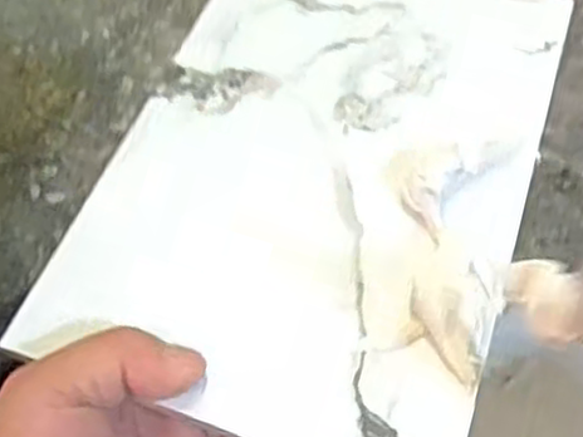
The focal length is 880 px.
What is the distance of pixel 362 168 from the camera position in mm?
380

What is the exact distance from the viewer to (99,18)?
998 mm

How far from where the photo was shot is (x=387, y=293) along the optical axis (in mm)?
348

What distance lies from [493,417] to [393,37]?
0.49m

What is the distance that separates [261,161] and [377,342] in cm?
9.4

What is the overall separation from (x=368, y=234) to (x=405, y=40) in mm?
111

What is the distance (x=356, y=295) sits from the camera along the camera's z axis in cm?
34.9

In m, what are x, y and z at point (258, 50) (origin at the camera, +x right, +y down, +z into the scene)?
(-0.016, -0.080, 0.417)

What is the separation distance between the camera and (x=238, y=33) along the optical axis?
0.42 meters

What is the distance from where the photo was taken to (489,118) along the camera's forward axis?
40.1cm

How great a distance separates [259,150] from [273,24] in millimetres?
77

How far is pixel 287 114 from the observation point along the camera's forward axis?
15.57 inches

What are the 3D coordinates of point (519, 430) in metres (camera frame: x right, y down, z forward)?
(0.207, 0.190, 0.807)

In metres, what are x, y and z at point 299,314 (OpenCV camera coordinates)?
(0.004, 0.037, 0.347)

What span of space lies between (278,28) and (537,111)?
0.13m

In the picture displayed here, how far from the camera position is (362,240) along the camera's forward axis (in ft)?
1.19

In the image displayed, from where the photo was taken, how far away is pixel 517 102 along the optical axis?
15.95 inches
